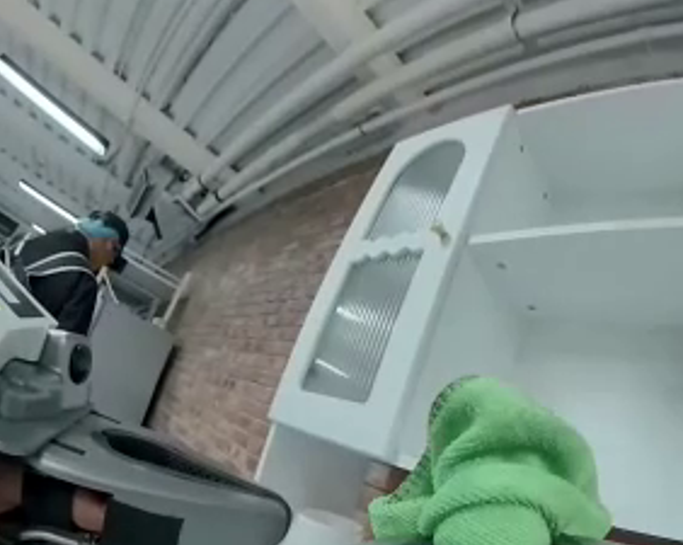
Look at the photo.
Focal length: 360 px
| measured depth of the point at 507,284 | 545 mm. |
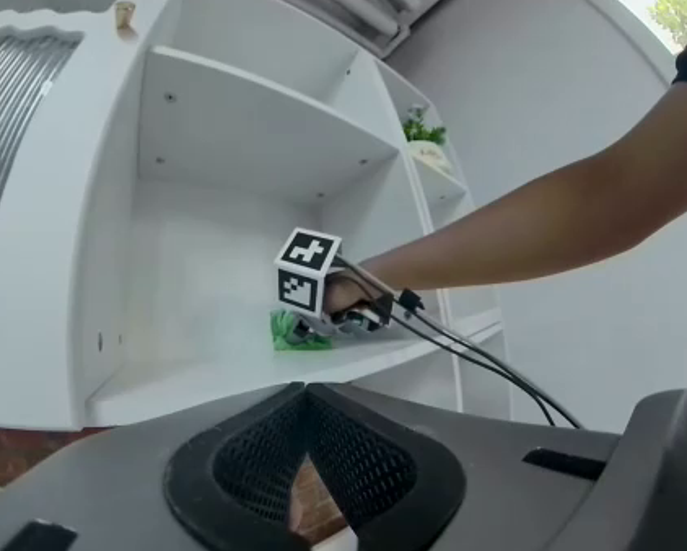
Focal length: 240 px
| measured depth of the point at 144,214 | 307 mm. |
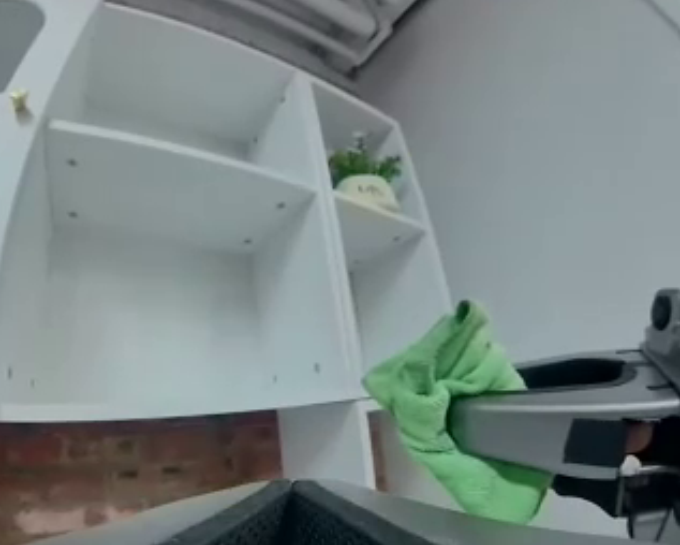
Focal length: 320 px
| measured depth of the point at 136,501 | 395 mm. |
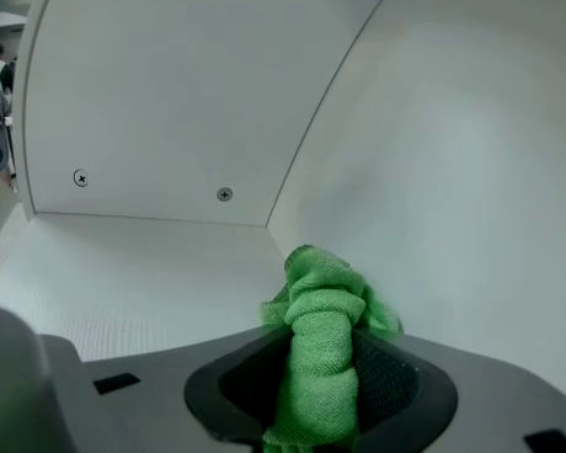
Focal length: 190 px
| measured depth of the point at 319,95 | 163 mm. |
